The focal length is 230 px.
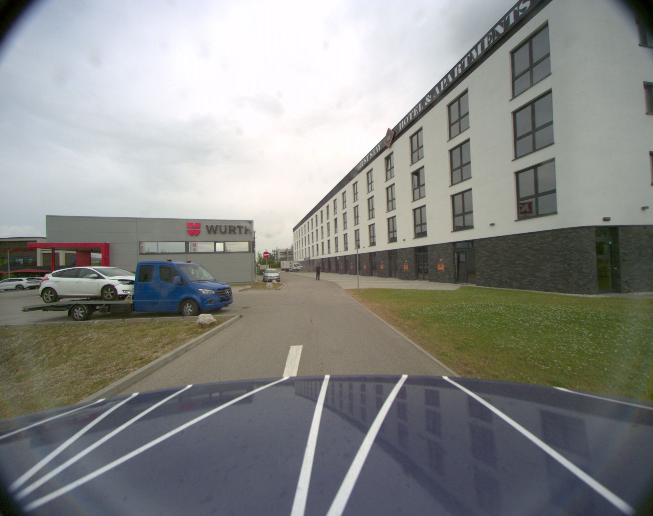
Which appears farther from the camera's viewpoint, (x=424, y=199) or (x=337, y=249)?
(x=337, y=249)

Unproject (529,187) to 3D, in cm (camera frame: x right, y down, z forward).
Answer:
(1030, -373, 1168)

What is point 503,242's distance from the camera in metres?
12.5

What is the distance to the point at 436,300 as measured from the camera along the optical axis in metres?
10.0

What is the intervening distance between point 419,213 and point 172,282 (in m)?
18.3

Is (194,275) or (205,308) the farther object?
(194,275)

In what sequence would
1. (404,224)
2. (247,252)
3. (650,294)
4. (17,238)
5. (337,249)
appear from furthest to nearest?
1. (17,238)
2. (337,249)
3. (247,252)
4. (404,224)
5. (650,294)

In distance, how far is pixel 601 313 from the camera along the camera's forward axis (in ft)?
21.6

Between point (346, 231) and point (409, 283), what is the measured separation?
1754 centimetres

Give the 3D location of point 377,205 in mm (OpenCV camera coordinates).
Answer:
(5496, -6086, 25353)

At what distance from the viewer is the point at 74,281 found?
9172 mm

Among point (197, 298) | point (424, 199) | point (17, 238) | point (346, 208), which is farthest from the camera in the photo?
point (17, 238)

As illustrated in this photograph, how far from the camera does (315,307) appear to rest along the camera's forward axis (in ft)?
33.4

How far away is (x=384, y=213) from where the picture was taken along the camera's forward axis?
24100 millimetres

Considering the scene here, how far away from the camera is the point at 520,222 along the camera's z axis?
11695mm

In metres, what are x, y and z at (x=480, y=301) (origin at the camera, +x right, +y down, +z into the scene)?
(6.22, 1.69, 9.35)

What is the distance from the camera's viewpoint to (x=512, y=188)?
1203cm

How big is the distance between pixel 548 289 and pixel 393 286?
26.7ft

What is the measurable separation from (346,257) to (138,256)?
24.9 m

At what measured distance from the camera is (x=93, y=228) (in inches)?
793

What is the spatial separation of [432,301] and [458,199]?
9.58 m

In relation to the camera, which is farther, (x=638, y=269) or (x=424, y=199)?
(x=424, y=199)

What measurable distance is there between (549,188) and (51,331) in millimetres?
21470
